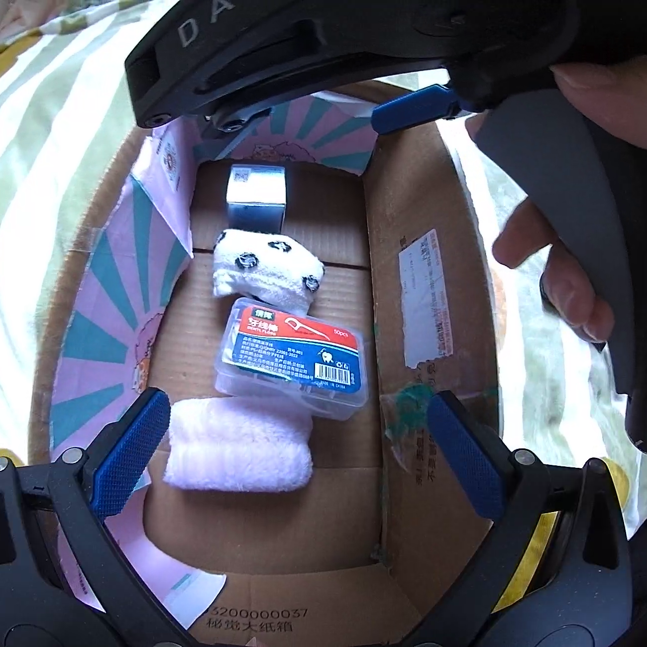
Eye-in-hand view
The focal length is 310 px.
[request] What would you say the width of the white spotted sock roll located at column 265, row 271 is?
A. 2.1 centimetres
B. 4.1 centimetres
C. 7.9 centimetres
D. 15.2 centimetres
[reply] B
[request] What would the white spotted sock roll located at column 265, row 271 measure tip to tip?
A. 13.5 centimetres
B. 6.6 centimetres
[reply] B
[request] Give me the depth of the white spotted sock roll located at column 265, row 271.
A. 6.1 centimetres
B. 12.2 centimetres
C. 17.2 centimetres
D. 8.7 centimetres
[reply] C
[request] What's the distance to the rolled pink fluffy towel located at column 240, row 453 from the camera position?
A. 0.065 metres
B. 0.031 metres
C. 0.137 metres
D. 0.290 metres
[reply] C
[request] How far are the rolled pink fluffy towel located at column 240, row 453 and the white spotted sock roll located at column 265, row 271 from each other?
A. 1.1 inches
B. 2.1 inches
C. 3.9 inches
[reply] C
